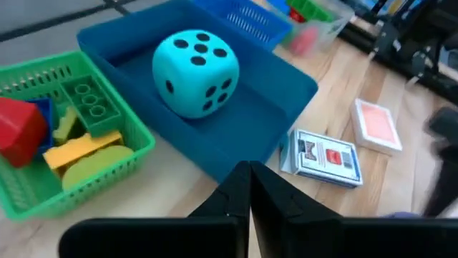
From the lens, the big blue bin at pixel [236, 154] is about 29.7 cm away.
The real-world width of the cyan dotted die is close to 10.3 cm.
A string stretched from the big blue bin at pixel [236, 154] to the green bin at pixel [79, 150] would measure 17.1 cm.
